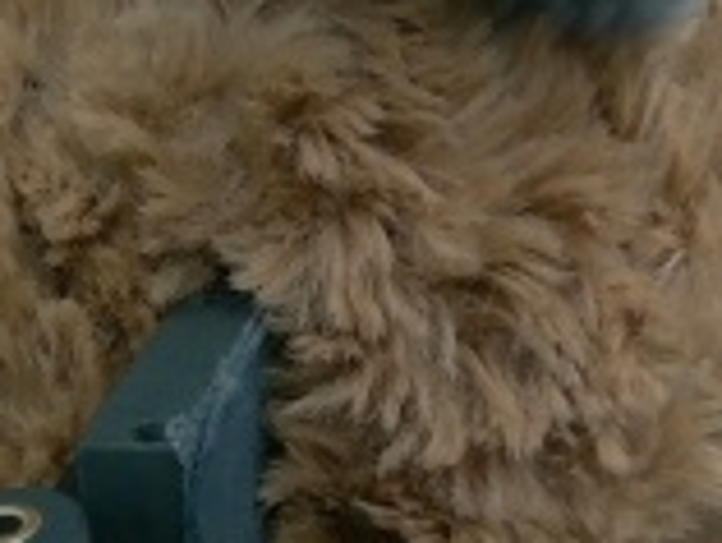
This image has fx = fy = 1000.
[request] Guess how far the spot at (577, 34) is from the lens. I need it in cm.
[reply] About 9 centimeters from the camera.
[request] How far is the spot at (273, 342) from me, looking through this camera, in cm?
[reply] The spot at (273, 342) sits about 9 centimeters away.
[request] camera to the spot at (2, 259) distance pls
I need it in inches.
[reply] Its depth is about 3 inches.
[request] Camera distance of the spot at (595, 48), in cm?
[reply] That's 9 centimeters.
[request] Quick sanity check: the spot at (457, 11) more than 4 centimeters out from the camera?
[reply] yes
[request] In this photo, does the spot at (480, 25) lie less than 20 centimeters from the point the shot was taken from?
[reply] yes
